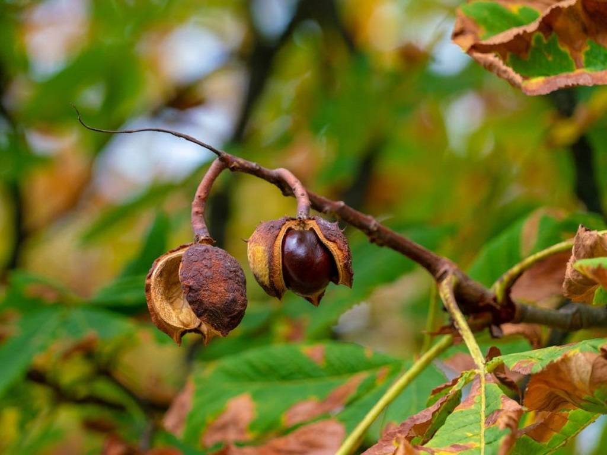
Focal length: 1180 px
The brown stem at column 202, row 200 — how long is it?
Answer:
~1.6 in
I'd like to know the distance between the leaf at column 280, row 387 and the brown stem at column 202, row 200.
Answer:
~8.8 in
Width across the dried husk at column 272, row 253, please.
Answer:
~1.9 in
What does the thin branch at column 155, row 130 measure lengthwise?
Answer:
~2.7 in
